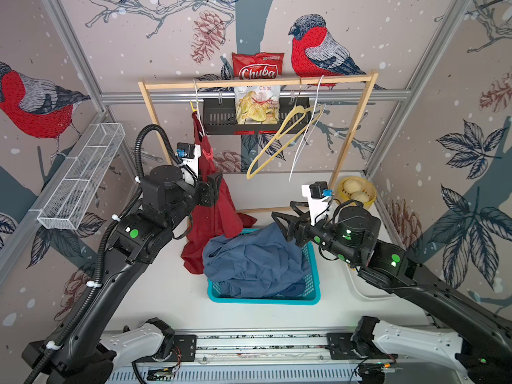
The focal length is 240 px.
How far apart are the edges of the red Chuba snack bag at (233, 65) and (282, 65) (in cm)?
17.4
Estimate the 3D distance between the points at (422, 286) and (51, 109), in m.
1.04
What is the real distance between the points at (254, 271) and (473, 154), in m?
0.75
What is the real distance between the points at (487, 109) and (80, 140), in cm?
124.4
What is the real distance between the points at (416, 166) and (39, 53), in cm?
130.9
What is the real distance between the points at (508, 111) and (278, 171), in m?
0.83
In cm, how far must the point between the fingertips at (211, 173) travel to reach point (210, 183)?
10.3
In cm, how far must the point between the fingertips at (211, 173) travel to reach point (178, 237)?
18.9
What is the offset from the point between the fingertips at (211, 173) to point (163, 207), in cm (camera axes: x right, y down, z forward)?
-6.5, 7.8, -19.1
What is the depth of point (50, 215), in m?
0.68
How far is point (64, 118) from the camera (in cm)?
79.2
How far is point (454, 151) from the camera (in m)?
0.78
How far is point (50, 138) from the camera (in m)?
0.73
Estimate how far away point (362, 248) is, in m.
0.46
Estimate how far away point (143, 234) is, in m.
0.41
